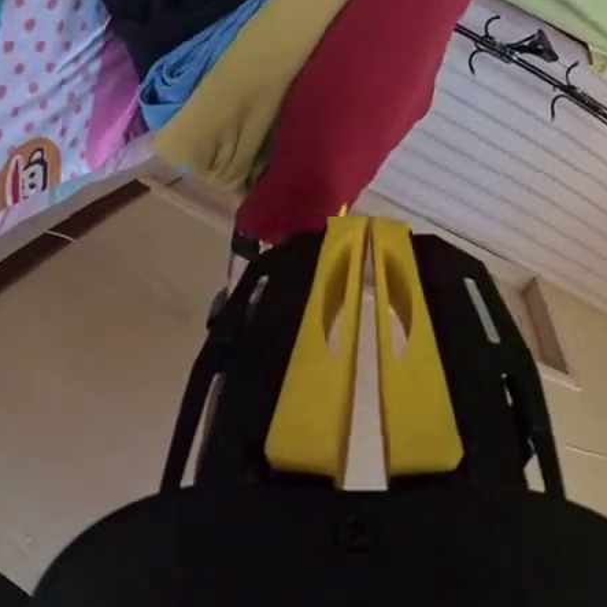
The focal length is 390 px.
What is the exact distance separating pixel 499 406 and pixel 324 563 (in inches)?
1.72

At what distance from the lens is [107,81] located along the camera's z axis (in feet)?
0.899

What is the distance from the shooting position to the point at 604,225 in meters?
1.910

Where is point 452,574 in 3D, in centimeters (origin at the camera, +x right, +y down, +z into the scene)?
(1.9, 4.0, 4.6)

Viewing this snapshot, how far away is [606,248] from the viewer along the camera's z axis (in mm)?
2005

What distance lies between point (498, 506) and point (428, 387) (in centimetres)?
2.9

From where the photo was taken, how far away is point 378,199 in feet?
7.005

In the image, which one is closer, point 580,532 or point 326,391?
point 580,532

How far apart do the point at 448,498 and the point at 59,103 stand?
1.093 ft

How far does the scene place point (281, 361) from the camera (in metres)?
0.084

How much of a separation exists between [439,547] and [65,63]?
0.331 m

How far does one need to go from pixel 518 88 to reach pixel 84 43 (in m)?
2.020

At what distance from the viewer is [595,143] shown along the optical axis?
5.272 ft

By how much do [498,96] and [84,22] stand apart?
1996 millimetres

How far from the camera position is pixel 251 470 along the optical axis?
7.0 centimetres

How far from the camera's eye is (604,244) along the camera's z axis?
1.993 meters

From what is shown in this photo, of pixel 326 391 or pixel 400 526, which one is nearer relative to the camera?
pixel 400 526

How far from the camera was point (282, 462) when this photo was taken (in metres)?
0.070

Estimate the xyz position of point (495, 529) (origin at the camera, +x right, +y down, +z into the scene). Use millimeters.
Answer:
(27, 35, 49)

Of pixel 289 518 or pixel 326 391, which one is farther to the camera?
pixel 326 391

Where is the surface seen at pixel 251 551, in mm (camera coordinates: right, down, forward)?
(-9, 37, 53)
